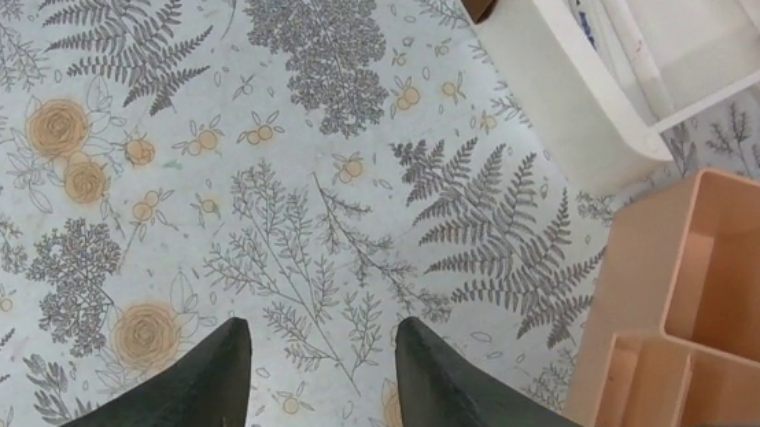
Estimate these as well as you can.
If I wanted my jaws lined up with the white marker at (x=648, y=76), how far would I slide sideways, in metres?
0.196 metres to the right
What distance along the pointing axis separates the jaws from the white marker at (x=648, y=76), in metres?
0.232 metres
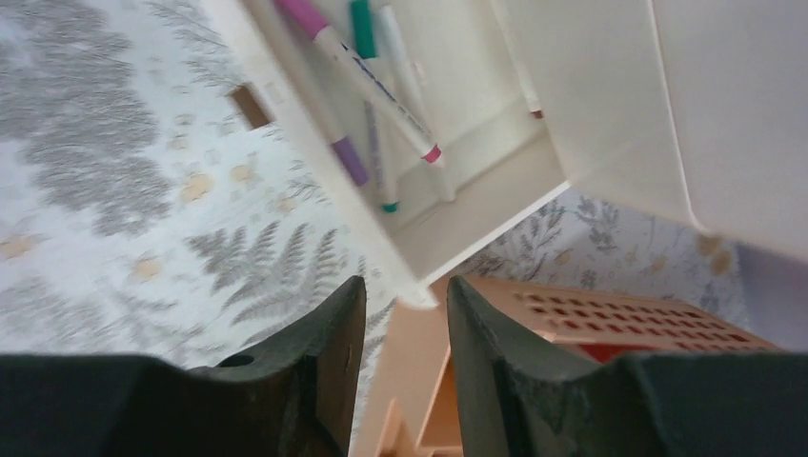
If I wanted my jaws lined up with the teal-capped marker at (x=382, y=140), how far would I slide sideways, in metres?
0.015 metres to the left
What distance along the pointing axis separates the jaws from the teal-capped marker at (x=382, y=140), in metres?
0.121 metres
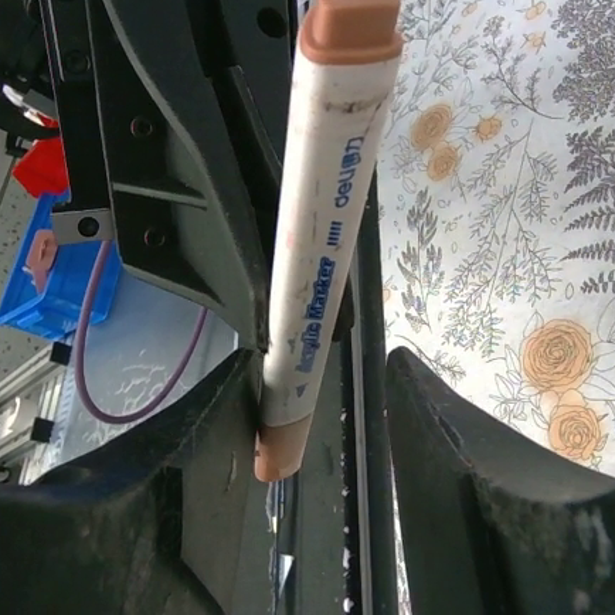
If I wanted my jaws lined up with the white marker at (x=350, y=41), how far would I slide sideways, in metres?
0.004 metres to the right
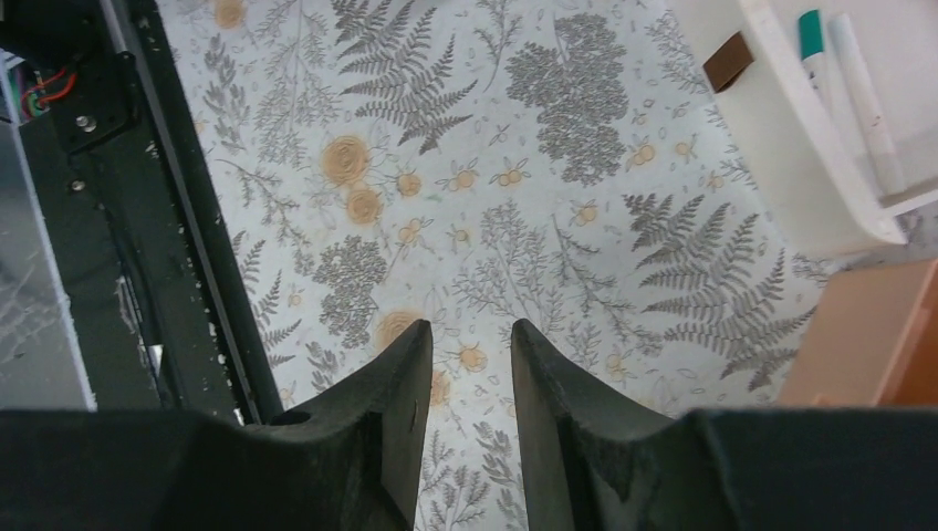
If I wanted my jaws lined up with the teal-capped marker at (x=809, y=27), how far would I slide sideways, in metres?
0.223 metres to the right
